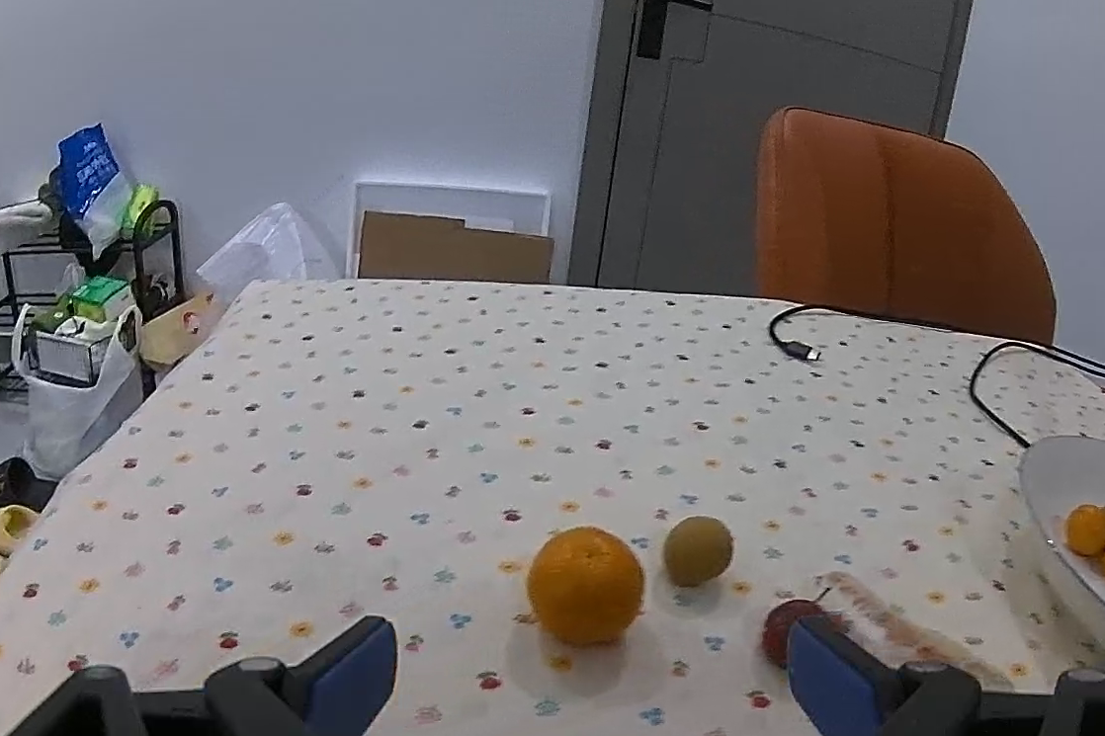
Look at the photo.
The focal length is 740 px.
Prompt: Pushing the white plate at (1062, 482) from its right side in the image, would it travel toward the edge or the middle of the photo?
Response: the middle

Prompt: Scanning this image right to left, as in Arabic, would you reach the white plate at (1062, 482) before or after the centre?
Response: before

